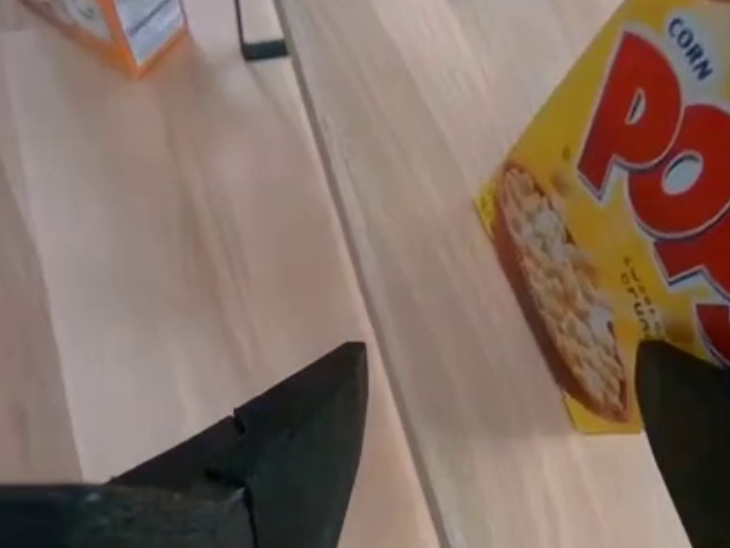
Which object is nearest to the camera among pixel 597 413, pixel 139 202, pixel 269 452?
pixel 269 452

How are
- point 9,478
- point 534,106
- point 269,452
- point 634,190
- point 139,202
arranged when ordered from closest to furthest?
point 269,452
point 634,190
point 534,106
point 9,478
point 139,202

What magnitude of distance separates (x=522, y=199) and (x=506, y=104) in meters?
0.054

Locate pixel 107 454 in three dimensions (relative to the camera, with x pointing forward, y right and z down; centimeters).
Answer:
(27.0, -11.1, 7.9)

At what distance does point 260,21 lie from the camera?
1.110ft

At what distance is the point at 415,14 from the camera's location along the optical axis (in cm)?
17.5

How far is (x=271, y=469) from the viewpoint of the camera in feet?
0.220

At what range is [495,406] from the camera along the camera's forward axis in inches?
5.74

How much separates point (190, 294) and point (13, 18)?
0.568 feet

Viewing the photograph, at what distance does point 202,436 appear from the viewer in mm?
74

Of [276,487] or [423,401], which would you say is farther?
[423,401]

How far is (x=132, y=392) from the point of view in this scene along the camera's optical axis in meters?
0.279

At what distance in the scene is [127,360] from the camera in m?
0.282

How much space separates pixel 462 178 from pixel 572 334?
0.192 ft

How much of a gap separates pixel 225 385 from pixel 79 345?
0.067 meters

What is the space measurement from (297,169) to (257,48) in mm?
77

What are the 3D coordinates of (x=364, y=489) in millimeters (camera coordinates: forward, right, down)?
(277, 1, 103)

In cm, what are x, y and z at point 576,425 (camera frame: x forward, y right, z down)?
(14.3, 5.6, 4.0)

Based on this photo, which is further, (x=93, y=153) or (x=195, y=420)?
(x=93, y=153)

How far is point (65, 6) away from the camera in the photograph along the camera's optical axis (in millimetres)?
291

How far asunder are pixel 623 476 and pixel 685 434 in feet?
0.242

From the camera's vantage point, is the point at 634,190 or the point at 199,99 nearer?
the point at 634,190

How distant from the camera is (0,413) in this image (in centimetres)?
27.1
